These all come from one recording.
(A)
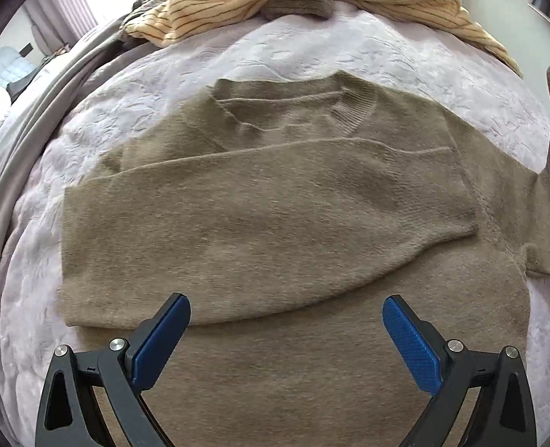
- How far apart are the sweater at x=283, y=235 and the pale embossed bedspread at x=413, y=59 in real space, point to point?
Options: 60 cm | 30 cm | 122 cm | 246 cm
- 30 cm
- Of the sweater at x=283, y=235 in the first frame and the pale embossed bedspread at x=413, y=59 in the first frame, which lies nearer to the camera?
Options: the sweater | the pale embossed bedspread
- the sweater
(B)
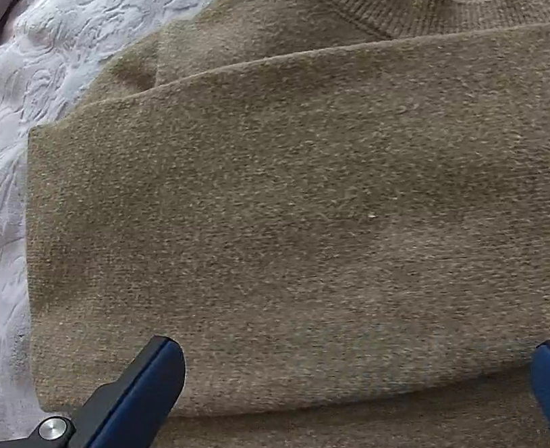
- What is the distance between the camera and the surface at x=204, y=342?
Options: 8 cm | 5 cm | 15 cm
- 15 cm
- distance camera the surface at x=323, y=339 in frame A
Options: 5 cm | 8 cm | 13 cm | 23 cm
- 13 cm
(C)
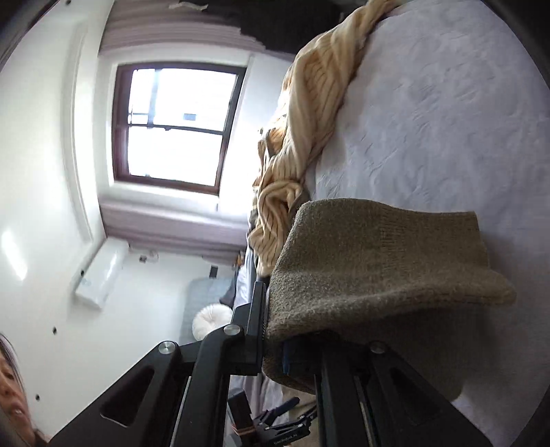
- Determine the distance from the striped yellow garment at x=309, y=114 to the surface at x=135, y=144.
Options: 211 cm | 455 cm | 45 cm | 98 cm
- 211 cm
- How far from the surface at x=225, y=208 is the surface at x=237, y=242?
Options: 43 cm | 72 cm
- 43 cm
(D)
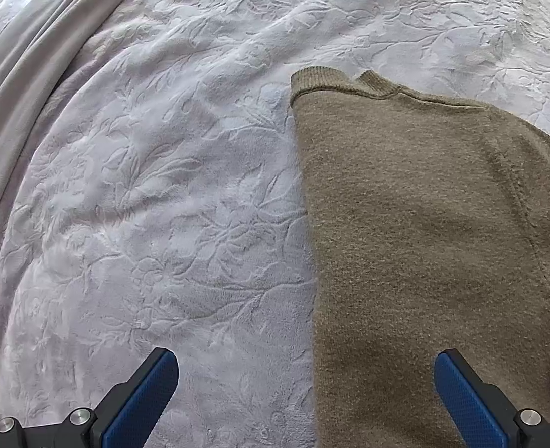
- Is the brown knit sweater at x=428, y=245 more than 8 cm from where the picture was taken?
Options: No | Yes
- Yes
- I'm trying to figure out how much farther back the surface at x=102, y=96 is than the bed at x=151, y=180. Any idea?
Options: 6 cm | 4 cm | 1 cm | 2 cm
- 4 cm
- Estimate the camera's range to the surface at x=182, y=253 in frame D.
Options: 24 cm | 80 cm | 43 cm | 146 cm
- 24 cm
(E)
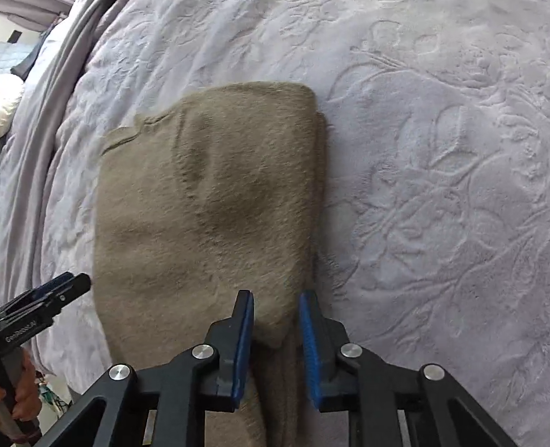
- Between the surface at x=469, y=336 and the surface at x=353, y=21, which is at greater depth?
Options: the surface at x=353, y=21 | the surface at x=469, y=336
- the surface at x=353, y=21
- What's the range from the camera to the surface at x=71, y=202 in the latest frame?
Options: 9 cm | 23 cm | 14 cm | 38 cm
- 38 cm
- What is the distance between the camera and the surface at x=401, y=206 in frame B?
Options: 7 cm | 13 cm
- 13 cm
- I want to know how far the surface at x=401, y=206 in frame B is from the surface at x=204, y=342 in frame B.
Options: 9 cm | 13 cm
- 9 cm
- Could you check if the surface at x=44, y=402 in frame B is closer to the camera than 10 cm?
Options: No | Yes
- No
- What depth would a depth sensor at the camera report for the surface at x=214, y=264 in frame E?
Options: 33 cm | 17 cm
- 17 cm
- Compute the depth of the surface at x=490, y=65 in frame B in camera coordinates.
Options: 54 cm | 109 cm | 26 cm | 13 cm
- 13 cm
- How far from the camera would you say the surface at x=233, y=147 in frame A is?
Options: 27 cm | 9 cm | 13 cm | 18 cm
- 18 cm
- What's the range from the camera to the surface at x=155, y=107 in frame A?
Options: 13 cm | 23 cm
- 23 cm
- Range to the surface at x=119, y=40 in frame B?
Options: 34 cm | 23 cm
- 23 cm
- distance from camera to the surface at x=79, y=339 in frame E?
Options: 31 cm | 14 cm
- 31 cm
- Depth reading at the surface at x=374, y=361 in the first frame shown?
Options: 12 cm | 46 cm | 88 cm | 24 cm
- 12 cm
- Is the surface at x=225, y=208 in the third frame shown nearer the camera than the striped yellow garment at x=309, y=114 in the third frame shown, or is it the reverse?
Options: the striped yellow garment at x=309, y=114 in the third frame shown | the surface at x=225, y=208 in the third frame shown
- the striped yellow garment at x=309, y=114 in the third frame shown
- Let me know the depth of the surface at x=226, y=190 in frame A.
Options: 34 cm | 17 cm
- 17 cm
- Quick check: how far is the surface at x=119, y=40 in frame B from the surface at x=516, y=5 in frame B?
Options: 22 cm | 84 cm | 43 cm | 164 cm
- 22 cm
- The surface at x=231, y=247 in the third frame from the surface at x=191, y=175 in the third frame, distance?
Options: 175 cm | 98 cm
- 98 cm
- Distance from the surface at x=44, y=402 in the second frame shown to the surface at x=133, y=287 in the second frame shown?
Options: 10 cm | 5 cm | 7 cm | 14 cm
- 7 cm
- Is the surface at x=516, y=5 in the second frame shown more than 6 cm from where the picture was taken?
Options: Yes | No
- Yes
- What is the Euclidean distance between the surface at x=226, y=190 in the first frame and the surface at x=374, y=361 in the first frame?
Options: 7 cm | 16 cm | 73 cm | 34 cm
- 16 cm
